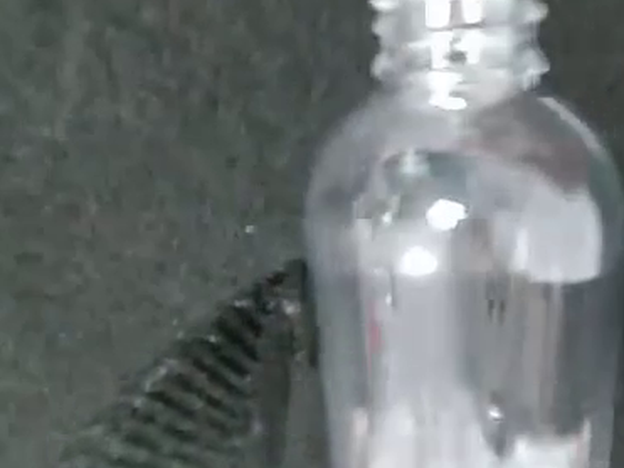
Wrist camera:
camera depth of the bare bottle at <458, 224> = 10.6 cm
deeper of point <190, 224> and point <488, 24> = point <190, 224>
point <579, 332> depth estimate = 11.1 cm
